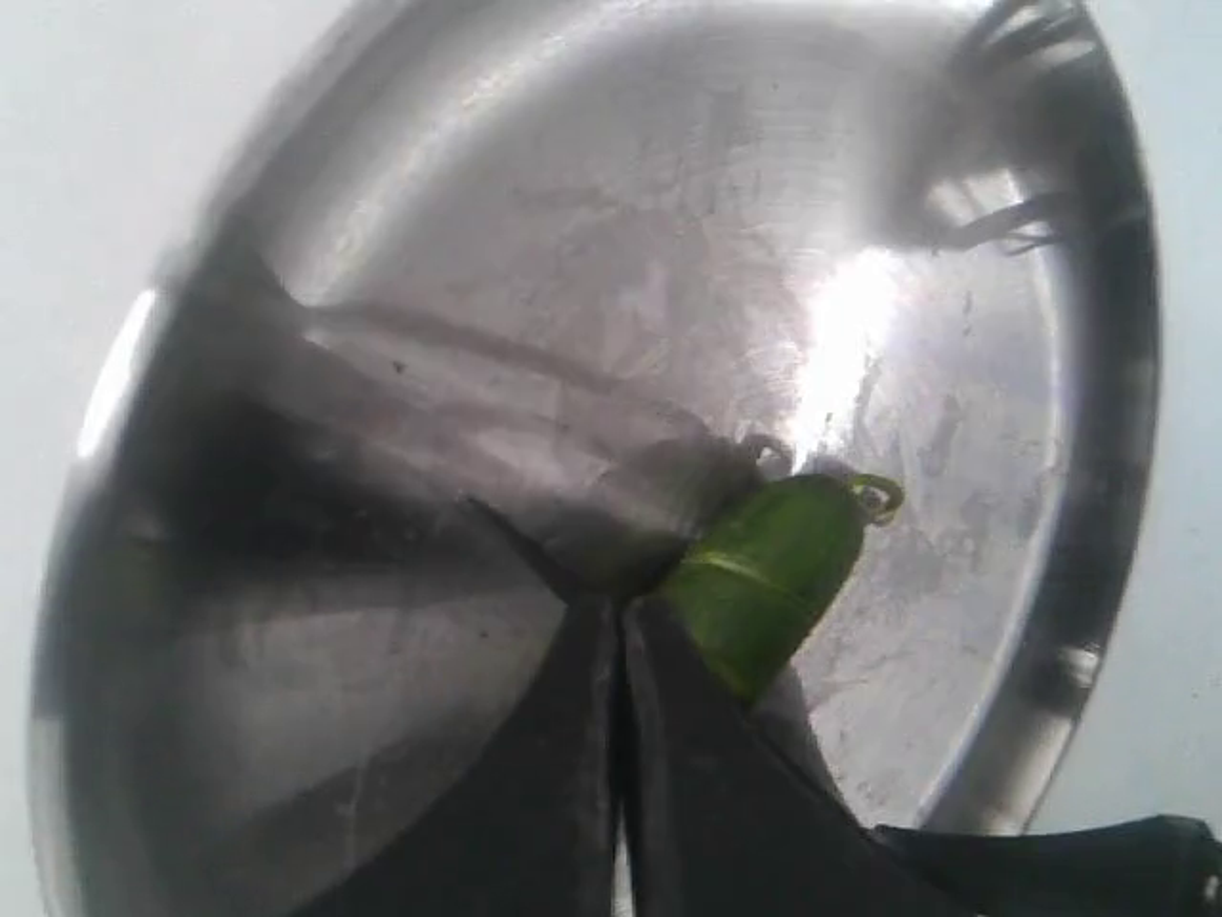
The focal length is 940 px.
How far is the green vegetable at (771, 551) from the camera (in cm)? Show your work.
Physical size ≈ 2.5 cm
Edge pixels: (725, 514), (832, 601)
Size in the image = √((832 - 725)² + (601 - 514)²) = 138 px
Distance from the camera = focal length × physical size / size in the image = 940 × 2.5 / 138 = 17.0 cm
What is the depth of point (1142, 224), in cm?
24.4
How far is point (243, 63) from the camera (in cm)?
11.8
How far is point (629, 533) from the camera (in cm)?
16.7
